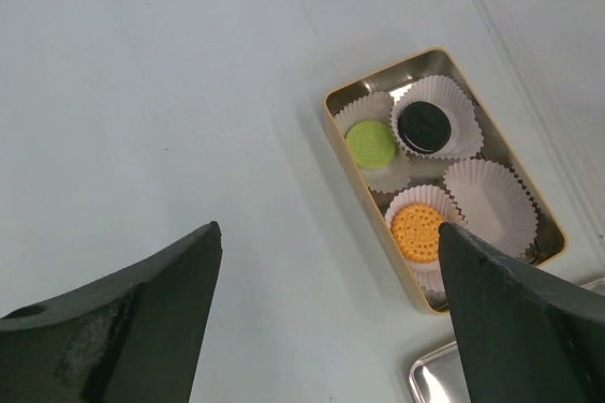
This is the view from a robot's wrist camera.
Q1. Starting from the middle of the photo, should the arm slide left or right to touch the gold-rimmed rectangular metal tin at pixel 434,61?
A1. Right

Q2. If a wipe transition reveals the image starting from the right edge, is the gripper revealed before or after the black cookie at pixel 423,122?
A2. After

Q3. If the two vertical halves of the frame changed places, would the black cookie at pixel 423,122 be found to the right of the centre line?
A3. No

